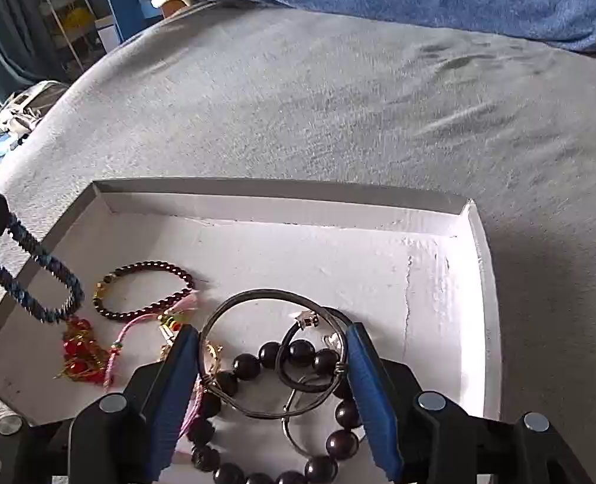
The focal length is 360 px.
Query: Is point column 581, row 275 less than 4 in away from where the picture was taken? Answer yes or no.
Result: No.
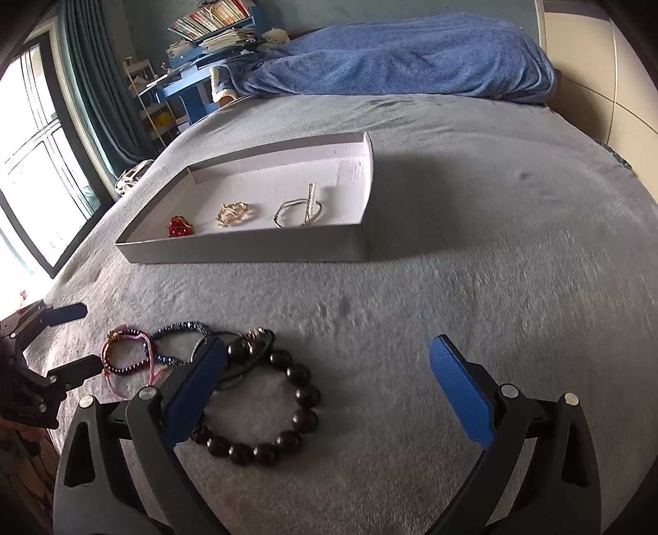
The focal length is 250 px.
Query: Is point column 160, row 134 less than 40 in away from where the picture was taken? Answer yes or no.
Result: No.
